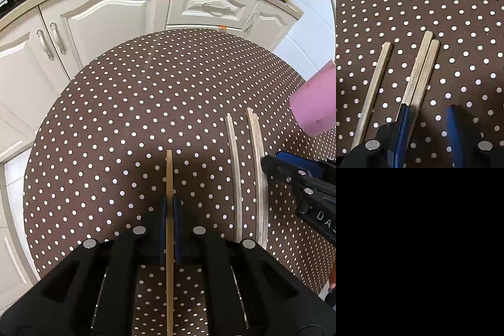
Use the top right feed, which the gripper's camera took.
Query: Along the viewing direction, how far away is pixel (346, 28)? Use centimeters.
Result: It's about 16.5 cm away.
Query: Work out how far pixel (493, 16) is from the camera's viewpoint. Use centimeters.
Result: About 13.5 cm.
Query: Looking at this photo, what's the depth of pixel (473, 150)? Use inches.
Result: That's 3.2 in.
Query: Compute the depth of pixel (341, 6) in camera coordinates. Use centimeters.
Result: It's roughly 17.5 cm from the lens.
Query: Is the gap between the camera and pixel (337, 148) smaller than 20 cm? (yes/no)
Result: yes
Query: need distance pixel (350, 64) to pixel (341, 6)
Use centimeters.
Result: 7.1 cm or so.
